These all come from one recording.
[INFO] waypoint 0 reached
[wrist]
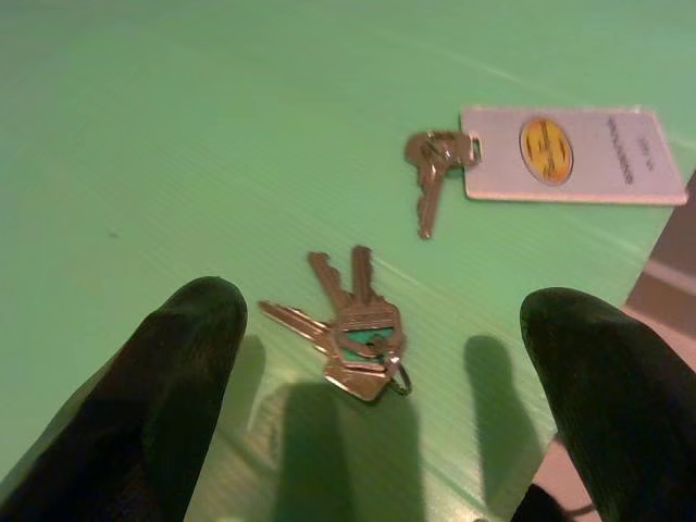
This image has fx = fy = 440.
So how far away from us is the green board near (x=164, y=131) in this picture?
22.7 cm
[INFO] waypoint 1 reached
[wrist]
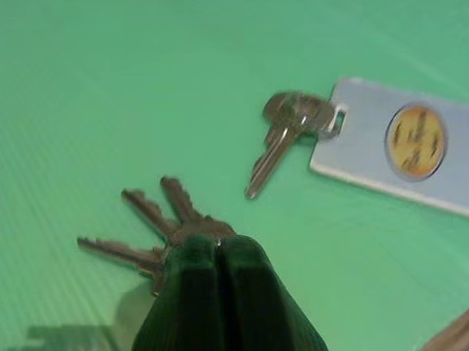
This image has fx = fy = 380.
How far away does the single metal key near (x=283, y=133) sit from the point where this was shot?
15.4 cm
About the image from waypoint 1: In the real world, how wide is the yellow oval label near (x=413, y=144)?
2.3 cm
